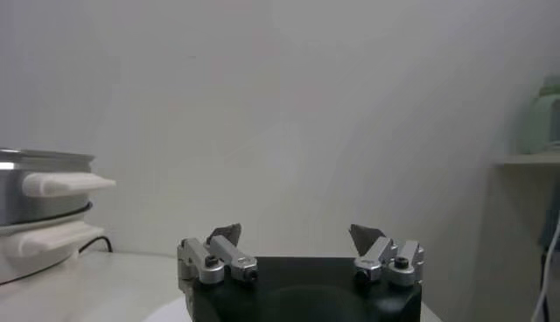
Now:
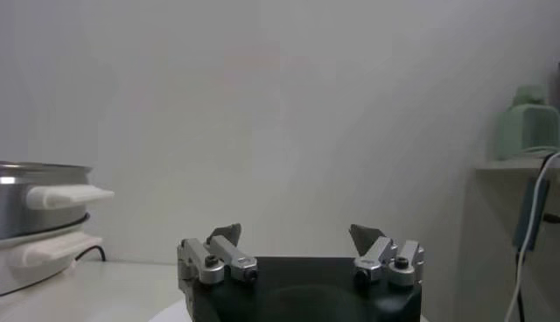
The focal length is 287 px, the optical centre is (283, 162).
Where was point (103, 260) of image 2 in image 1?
[109, 251]
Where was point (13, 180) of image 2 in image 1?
[12, 166]
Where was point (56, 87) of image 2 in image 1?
[64, 75]
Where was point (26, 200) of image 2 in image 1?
[22, 187]
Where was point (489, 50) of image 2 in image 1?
[515, 36]
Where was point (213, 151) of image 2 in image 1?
[220, 142]
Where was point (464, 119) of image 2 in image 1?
[485, 111]
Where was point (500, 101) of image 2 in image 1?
[525, 92]
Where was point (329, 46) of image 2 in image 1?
[342, 33]
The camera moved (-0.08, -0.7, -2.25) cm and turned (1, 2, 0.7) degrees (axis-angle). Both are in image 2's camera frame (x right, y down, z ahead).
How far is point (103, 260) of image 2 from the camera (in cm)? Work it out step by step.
Match in image 1: (109, 251)
Lens distortion: small
With the camera's turn undone = (109, 251) rotated by (-1, -2, -0.7) degrees = (95, 261)
Parallax in x = 95 − 103 = -8 px, too small to triangulate
Depth by eye ≈ 66.0 cm
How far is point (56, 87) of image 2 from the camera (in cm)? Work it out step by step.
Match in image 1: (64, 75)
Lens distortion: small
With the camera's turn undone = (64, 75) rotated by (-1, -2, -0.7) degrees = (48, 81)
Parallax in x = 48 − 56 = -8 px, too small to triangulate
Depth by eye ≈ 67.3 cm
